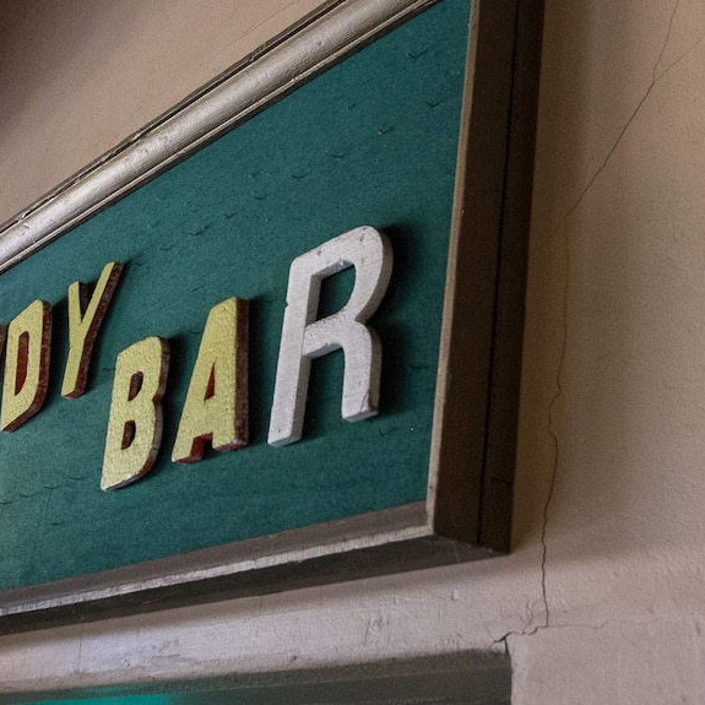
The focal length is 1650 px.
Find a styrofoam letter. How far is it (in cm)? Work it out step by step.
Pixel: (331, 330)
Edges: (294, 440), (363, 227)
Size in the image = sqrt((363 - 294)^2 + (440 - 227)^2) = 224 px
Real size: about 19.0 cm
Depth = focal length * real size / size in the image = 1650 * 19.0 / 224 = 140.0 cm
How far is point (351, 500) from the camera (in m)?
1.333
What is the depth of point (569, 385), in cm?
128.8
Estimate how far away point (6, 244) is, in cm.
200.1
